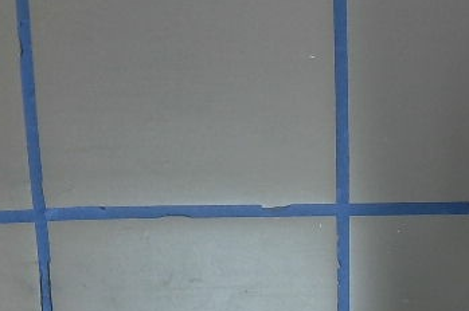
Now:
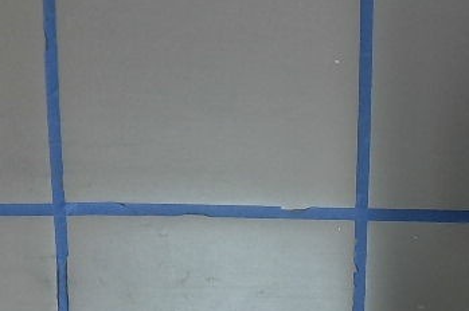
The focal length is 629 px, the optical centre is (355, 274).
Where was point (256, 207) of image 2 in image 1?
[236, 206]
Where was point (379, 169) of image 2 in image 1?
[359, 164]
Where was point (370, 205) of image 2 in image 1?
[351, 200]
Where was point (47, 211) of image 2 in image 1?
[28, 217]
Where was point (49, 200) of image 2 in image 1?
[29, 206]
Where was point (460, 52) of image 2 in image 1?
[435, 43]
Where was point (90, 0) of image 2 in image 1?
[63, 4]
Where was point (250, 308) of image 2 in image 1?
[235, 309]
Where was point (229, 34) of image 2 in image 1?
[202, 33]
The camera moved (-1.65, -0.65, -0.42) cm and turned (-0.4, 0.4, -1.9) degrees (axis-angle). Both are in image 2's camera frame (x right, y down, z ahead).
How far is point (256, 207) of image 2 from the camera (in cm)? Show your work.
In image 1: (236, 206)
Lens distortion: small
Corrected for the turn = (236, 206) rotated by (0.4, -0.4, 1.9) degrees = (234, 197)
Parallax in x = 234 - 256 = -22 px
Pixels from centre = 234 - 355 = -121 px
Depth = (focal length * move right - pixels from centre * move ahead) / parallax = (629 * (-1.65) - (-121) * (-0.42)) / (-22) = (-1037.85 - 50.82) / (-22) = -1088.67 / (-22) = 49.5 cm
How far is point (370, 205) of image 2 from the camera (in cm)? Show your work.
In image 1: (351, 200)
Lens distortion: small
Corrected for the turn = (351, 200) rotated by (0.4, -0.4, 1.9) degrees = (349, 195)
Parallax in x = 349 - 370 = -21 px
Pixels from centre = 349 - 355 = -6 px
Depth = (focal length * move right - pixels from centre * move ahead) / parallax = (629 * (-1.65) - (-6) * (-0.42)) / (-21) = (-1037.85 - 2.52) / (-21) = -1040.37 / (-21) = 49.5 cm
